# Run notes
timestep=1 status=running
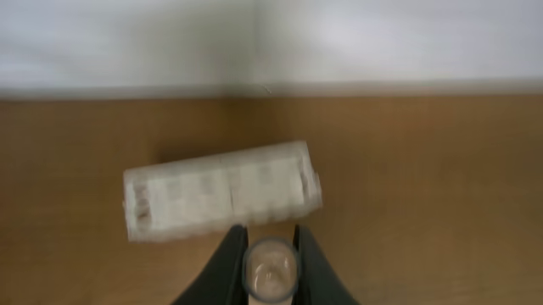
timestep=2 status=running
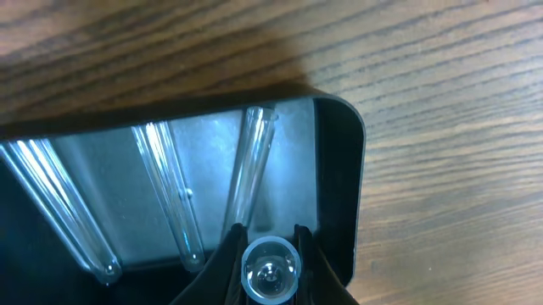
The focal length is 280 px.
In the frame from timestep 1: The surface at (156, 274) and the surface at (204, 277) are 0.298 metres apart.
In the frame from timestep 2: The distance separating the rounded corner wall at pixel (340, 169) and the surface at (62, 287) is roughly 0.180 metres.
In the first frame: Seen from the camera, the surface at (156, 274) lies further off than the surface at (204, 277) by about 0.252 metres.
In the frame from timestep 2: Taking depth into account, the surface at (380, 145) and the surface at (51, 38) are 0.177 metres apart.
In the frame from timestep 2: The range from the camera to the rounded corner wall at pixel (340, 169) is 0.142 metres.
